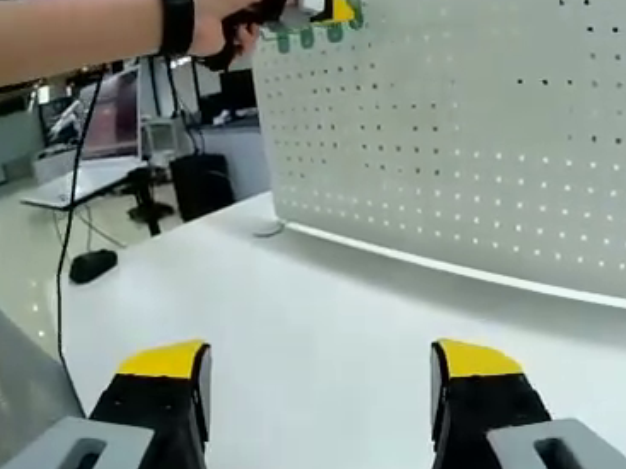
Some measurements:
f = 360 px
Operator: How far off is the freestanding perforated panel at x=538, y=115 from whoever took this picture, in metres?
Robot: 0.284 m
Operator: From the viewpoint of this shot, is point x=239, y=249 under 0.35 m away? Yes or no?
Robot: no
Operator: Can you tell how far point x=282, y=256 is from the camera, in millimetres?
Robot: 540 mm
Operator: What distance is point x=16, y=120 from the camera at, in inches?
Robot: 152.6 in
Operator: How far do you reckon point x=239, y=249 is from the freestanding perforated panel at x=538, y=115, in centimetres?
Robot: 46.7 cm
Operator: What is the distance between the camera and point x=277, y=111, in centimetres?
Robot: 54.7 cm
